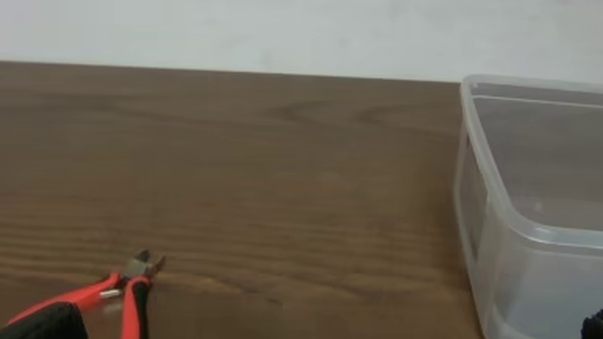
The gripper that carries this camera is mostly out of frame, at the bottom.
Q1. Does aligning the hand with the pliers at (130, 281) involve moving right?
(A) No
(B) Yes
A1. (A) No

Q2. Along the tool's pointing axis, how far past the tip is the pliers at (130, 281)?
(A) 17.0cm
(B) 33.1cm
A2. (A) 17.0cm

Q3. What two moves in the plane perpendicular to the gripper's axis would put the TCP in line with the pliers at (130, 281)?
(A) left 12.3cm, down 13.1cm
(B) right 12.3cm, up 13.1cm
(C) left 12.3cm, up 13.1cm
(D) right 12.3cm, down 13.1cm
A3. (A) left 12.3cm, down 13.1cm

